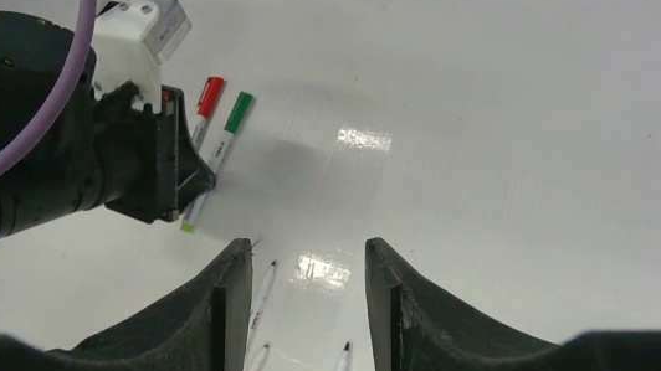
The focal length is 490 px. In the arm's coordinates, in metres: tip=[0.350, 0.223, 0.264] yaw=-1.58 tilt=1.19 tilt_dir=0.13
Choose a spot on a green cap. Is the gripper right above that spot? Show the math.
Green cap: at (244, 102)
Spot straight below the gripper: (413, 299)
Error right in the picture ≈ -0.143 m
Error up in the picture ≈ 0.182 m
Picture right, in the arm's axes = (cos(yaw), sin(yaw)) = (cos(-1.58), sin(-1.58)) = (-0.009, -1.000)
Picture up, in the arm's axes = (-sin(yaw), cos(yaw)) = (1.000, -0.009)
Move = error right × picture right + error up × picture up = -0.143 × (-0.009, -1.000) + 0.182 × (1.000, -0.009) = (0.183, 0.141) m
Target = tip + move = (0.350, 0.223) + (0.183, 0.141) = (0.533, 0.364) m
Length of the move = √(0.183² + 0.141²) = 0.231 m
Lined up (within 0.02 m)? 0.231 ≥ 0.02, so no
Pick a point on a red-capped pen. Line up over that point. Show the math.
Red-capped pen: at (210, 93)
Spot straight below the gripper: (413, 299)
Error right in the picture ≈ -0.177 m
Error up in the picture ≈ 0.195 m
Picture right, in the arm's axes = (cos(yaw), sin(yaw)) = (cos(-1.58), sin(-1.58)) = (-0.009, -1.000)
Picture up, in the arm's axes = (-sin(yaw), cos(yaw)) = (1.000, -0.009)
Move = error right × picture right + error up × picture up = -0.177 × (-0.009, -1.000) + 0.195 × (1.000, -0.009) = (0.197, 0.175) m
Target = tip + move = (0.350, 0.223) + (0.197, 0.175) = (0.547, 0.398) m
Length of the move = √(0.197² + 0.175²) = 0.264 m
Lined up already (within 0.02 m)? 0.264 ≥ 0.02, so no
